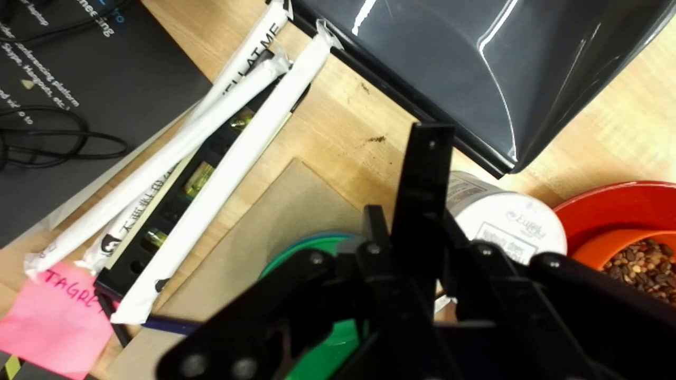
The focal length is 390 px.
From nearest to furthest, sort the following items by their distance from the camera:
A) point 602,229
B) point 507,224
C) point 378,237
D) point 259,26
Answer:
point 378,237, point 507,224, point 259,26, point 602,229

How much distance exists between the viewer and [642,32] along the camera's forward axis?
0.239 meters

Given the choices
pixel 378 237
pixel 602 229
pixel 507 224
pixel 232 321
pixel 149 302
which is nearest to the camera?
pixel 232 321

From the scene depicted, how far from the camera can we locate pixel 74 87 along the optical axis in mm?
258

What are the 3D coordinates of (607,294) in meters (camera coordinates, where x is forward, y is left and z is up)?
(0.104, -0.072, -0.028)

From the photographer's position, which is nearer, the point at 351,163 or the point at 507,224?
the point at 507,224

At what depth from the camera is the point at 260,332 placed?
89mm

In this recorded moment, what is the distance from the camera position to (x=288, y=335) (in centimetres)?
10.5

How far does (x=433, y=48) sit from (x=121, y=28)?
0.219 metres

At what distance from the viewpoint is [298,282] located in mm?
107

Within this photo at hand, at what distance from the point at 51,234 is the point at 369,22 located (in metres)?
0.285

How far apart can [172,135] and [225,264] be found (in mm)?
107

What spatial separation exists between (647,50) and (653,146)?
77 mm

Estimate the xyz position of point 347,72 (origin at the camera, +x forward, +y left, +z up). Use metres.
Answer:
(0.290, -0.006, 0.088)

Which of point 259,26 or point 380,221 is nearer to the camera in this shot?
point 380,221

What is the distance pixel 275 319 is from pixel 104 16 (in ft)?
0.879

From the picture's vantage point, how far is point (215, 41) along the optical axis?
280 mm

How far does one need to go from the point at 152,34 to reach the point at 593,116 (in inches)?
13.38

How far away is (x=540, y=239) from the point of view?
0.230 meters

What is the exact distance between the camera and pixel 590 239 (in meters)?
0.319

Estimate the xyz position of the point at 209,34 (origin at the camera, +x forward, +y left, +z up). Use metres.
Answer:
(0.279, 0.093, 0.112)

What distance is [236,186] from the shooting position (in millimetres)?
277

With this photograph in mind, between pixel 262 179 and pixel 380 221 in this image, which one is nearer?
pixel 380 221
